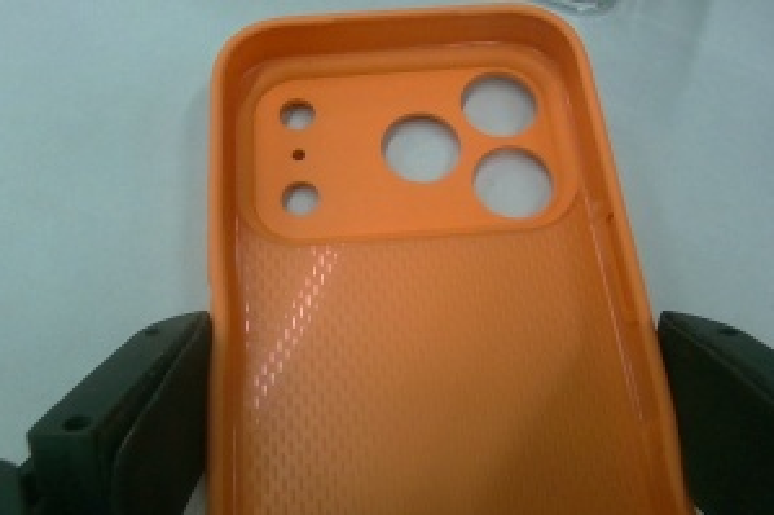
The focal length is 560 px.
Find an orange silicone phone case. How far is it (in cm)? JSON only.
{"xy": [443, 464], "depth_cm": 8.7}
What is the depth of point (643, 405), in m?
0.088
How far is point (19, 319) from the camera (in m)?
0.107
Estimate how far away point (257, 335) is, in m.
0.093
